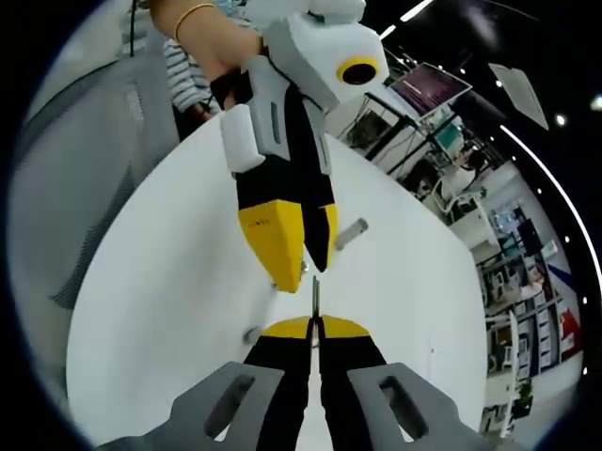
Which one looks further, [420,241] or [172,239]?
[420,241]

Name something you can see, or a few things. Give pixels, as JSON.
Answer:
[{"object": "cotter pin", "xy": [315, 297]}]

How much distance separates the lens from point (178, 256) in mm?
181

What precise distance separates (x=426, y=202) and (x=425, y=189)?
38.6 centimetres

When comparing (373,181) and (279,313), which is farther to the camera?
(373,181)

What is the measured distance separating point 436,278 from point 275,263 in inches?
19.87

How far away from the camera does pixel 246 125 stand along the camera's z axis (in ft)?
0.250

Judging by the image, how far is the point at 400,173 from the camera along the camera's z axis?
2.011 metres

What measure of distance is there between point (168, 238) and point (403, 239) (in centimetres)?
45.2

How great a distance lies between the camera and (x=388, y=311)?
0.297 metres

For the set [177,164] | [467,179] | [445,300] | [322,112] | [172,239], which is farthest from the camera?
[467,179]

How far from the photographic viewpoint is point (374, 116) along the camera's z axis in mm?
1924

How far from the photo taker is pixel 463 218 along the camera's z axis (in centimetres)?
266.4

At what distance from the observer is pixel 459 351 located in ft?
1.177

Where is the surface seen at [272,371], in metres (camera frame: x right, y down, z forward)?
(-0.013, 0.048, 0.053)

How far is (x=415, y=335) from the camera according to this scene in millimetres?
302

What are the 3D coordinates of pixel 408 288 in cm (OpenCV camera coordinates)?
(19.6, 12.2, 35.5)

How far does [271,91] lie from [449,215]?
3.878m
